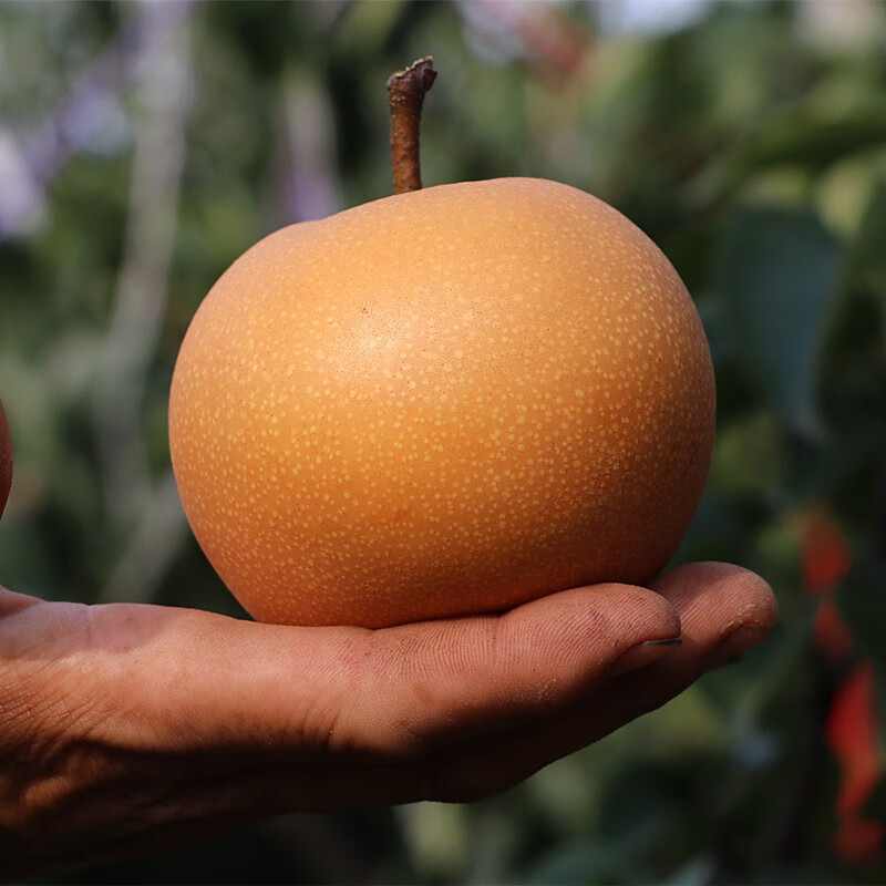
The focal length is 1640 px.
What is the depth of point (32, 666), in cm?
27.6
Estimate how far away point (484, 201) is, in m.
0.280
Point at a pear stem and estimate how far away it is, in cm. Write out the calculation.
Position in the image: (408, 121)
Edge pixels: (402, 193), (413, 62)
Apparent size = √((413 - 402)² + (193 - 62)²) = 131 px
Real size ≈ 2.4 cm
Depth = focal length × real size / apparent size = 1640 × 2.4 / 131 = 30.0 cm
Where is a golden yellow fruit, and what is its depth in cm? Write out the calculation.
Position in the image: (440, 409)
Edge pixels: (174, 462), (706, 351)
Apparent size = √((706 - 174)² + (462 - 351)²) = 543 px
Real size ≈ 9.0 cm
Depth = focal length × real size / apparent size = 1640 × 9.0 / 543 = 27.2 cm
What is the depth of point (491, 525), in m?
0.267
